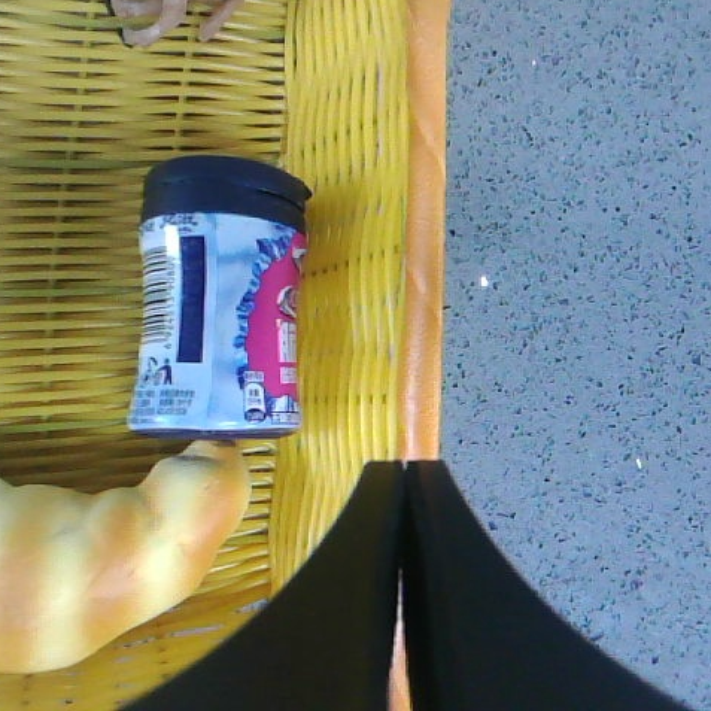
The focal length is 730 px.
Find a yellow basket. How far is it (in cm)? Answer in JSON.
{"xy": [425, 219], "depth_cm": 20.7}
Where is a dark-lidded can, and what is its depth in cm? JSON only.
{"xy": [224, 315], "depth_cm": 20.4}
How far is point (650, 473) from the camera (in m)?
0.287
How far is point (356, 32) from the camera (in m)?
0.234
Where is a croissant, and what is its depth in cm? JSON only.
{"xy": [54, 562], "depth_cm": 19.4}
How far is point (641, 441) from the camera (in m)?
0.287
